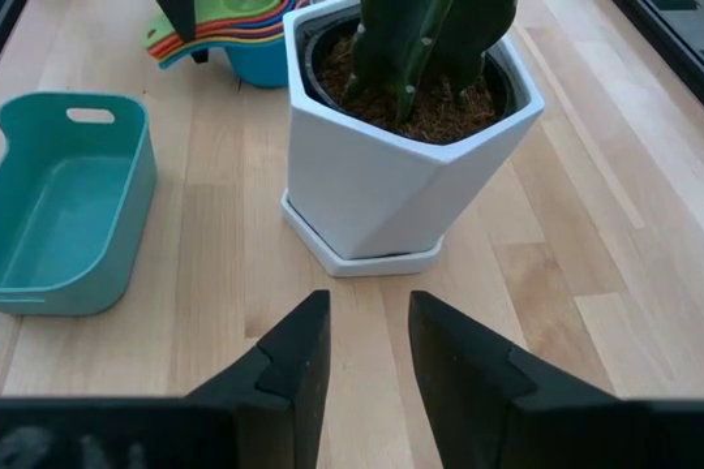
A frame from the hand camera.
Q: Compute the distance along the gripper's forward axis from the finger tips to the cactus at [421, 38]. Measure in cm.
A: Something like 10.0 cm.
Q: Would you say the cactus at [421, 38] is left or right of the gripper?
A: It's right for the cactus at [421, 38].
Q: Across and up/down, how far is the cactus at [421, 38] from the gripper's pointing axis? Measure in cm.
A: The gripper should go 2.6 cm to the right and 7.0 cm up.
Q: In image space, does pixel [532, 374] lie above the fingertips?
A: No.
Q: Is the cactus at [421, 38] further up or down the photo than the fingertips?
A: In the photo, the cactus at [421, 38] appears further up.
